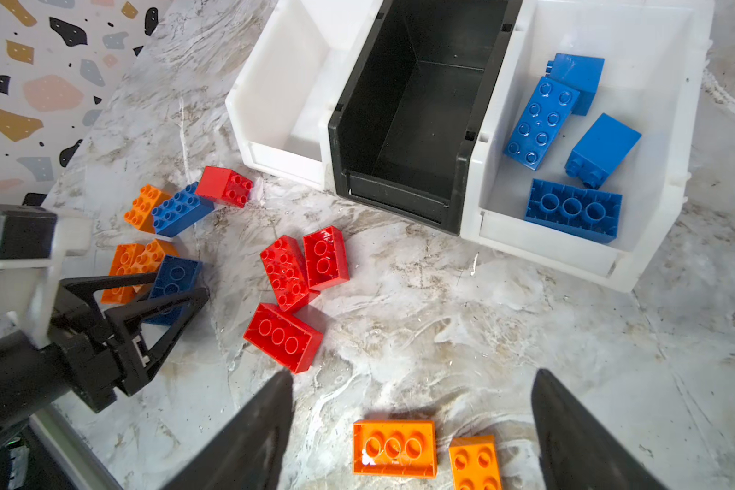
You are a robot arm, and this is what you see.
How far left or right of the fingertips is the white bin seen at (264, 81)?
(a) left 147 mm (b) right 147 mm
a
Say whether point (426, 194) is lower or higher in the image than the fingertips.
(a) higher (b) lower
a
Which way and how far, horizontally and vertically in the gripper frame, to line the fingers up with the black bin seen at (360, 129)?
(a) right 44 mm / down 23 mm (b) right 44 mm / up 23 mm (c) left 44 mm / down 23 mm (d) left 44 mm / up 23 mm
d
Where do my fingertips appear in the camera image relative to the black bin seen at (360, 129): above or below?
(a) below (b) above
a
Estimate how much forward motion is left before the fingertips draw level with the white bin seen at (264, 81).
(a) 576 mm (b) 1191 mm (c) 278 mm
c
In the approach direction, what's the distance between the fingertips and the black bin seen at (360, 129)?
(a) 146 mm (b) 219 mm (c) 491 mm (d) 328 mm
b
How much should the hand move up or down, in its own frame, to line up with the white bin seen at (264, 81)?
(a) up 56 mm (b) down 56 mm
a
